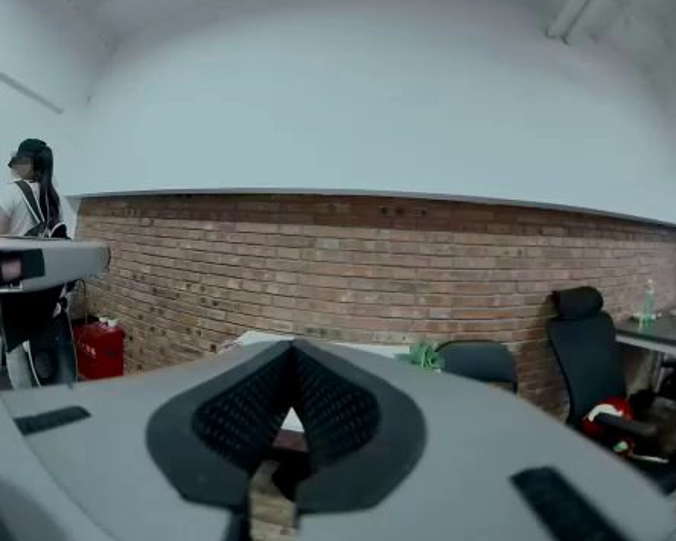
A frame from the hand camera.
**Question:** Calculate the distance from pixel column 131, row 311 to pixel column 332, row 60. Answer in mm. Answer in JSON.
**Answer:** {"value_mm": 1884}

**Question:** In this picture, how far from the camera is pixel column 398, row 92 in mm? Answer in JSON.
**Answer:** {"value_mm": 898}

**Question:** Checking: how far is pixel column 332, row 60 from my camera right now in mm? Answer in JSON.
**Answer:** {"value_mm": 891}

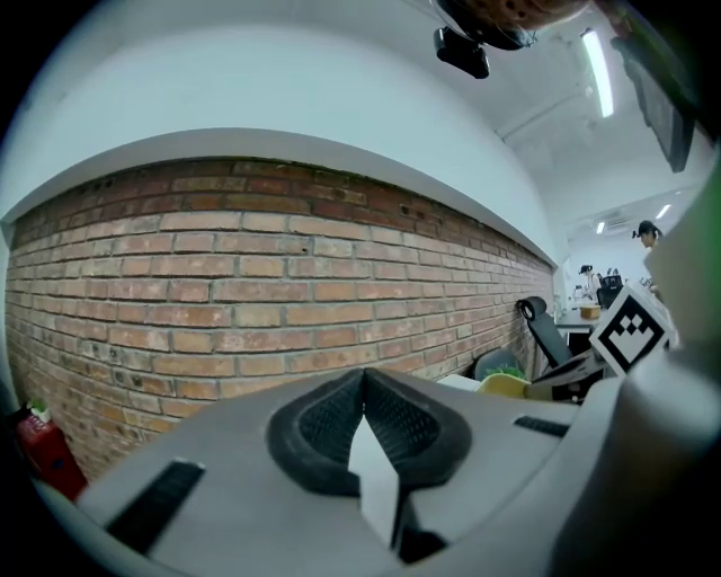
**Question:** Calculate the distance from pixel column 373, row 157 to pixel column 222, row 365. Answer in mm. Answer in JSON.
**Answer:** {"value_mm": 628}

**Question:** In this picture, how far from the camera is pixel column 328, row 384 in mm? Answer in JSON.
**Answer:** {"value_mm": 86}

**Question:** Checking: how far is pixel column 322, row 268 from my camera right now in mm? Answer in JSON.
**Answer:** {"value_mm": 426}

